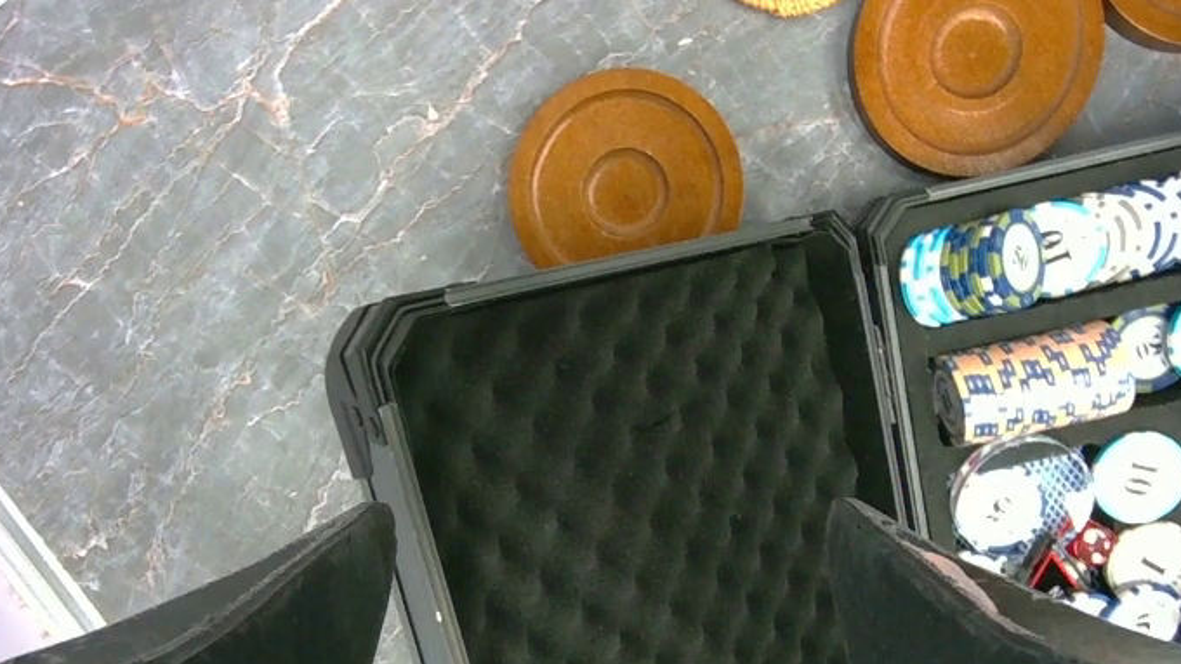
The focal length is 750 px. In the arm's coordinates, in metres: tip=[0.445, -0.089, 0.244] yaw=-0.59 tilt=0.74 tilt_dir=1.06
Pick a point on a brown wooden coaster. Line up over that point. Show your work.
Brown wooden coaster: at (627, 166)
Going straight down, the gripper lands at: (633, 422)
Gap right in the image ≈ -0.006 m
Gap up in the image ≈ 0.106 m
Image right, in the arm's axes = (cos(yaw), sin(yaw)) = (cos(-0.59), sin(-0.59)) = (0.831, -0.556)
Image up, in the arm's axes = (-sin(yaw), cos(yaw)) = (0.556, 0.831)
Move = gap right * image right + gap up * image up = -0.006 * (0.831, -0.556) + 0.106 * (0.556, 0.831) = (0.054, 0.091) m
Target = tip + move = (0.445, -0.089) + (0.054, 0.091) = (0.499, 0.002) m
Distance to move = sqrt(0.054^2 + 0.091^2) = 0.106 m
Already lined up (within 0.02 m)? 0.106 >= 0.02, so no
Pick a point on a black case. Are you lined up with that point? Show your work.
Black case: at (560, 650)
Going straight down, the gripper lands at: (633, 422)
Gap right in the image ≈ -0.023 m
Gap up in the image ≈ -0.070 m
Image right, in the arm's axes = (cos(yaw), sin(yaw)) = (cos(-0.59), sin(-0.59)) = (0.831, -0.556)
Image up, in the arm's axes = (-sin(yaw), cos(yaw)) = (0.556, 0.831)
Move = gap right * image right + gap up * image up = -0.023 * (0.831, -0.556) + (-0.070) * (0.556, 0.831) = (-0.058, -0.045) m
Target = tip + move = (0.445, -0.089) + (-0.058, -0.045) = (0.387, -0.134) m
Distance to move = sqrt((-0.058)^2 + (-0.045)^2) = 0.073 m
Lined up (within 0.02 m)? 0.073 >= 0.02, so no
